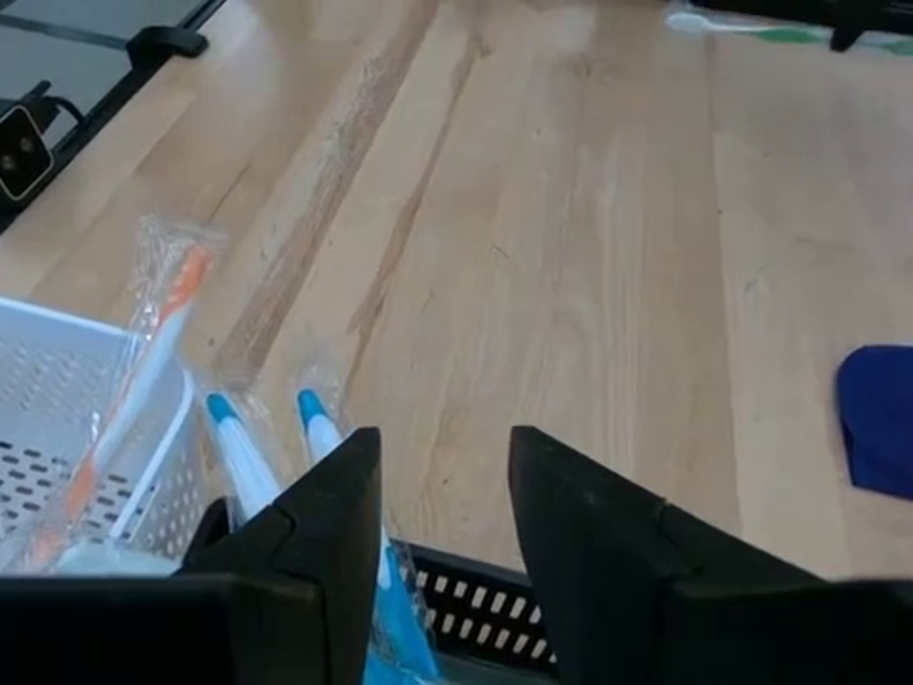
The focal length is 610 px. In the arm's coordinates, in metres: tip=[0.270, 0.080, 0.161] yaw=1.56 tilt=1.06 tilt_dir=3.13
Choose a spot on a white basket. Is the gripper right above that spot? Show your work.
White basket: at (19, 381)
Going straight down, the gripper lands at: (412, 630)
Error right in the picture ≈ -0.158 m
Error up in the picture ≈ 0.092 m
Picture right, in the arm's axes = (cos(yaw), sin(yaw)) = (cos(1.56), sin(1.56)) = (0.011, 1.000)
Picture up, in the arm's axes = (-sin(yaw), cos(yaw)) = (-1.000, 0.011)
Move = error right × picture right + error up × picture up = -0.158 × (0.011, 1.000) + 0.092 × (-1.000, 0.011) = (-0.094, -0.157) m
Goal = tip + move = (0.270, 0.080) + (-0.094, -0.157) = (0.176, -0.077) m
Length of the move = √((-0.094)² + (-0.157)²) = 0.183 m
Lined up (within 0.02 m)? 0.183 ≥ 0.02, so no
